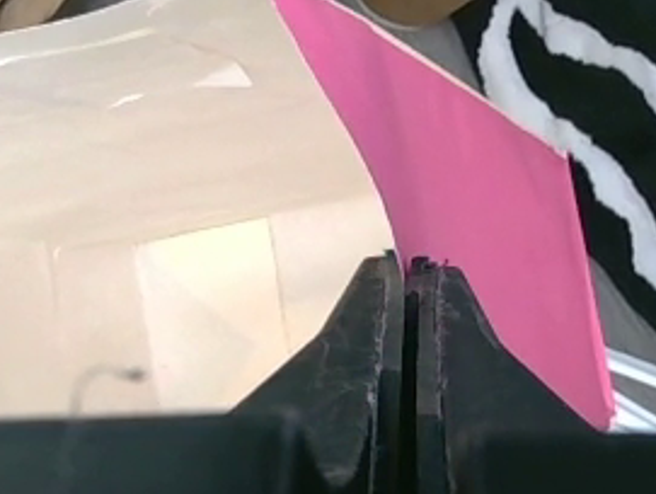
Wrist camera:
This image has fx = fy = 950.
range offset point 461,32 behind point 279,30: 352 millimetres
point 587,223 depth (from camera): 503 millimetres
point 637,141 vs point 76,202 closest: point 76,202
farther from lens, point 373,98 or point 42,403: point 42,403
